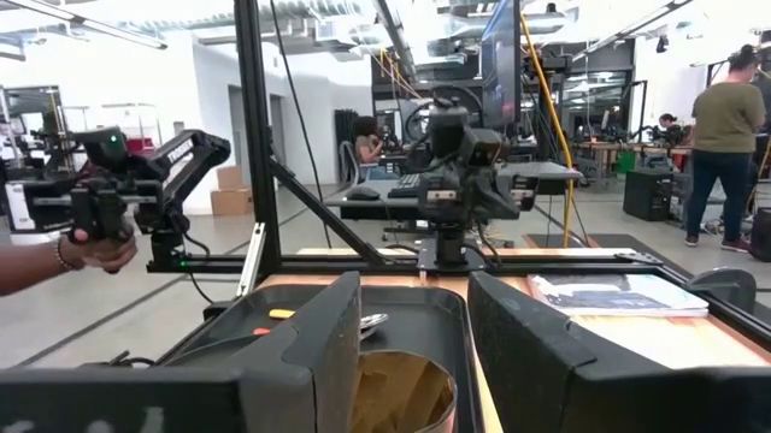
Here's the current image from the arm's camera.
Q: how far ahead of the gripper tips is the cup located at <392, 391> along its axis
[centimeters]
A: 12
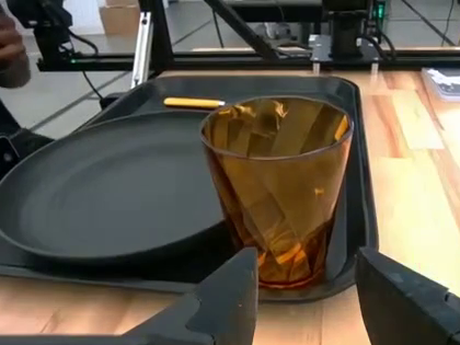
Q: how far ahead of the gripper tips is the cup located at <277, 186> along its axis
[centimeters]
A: 8
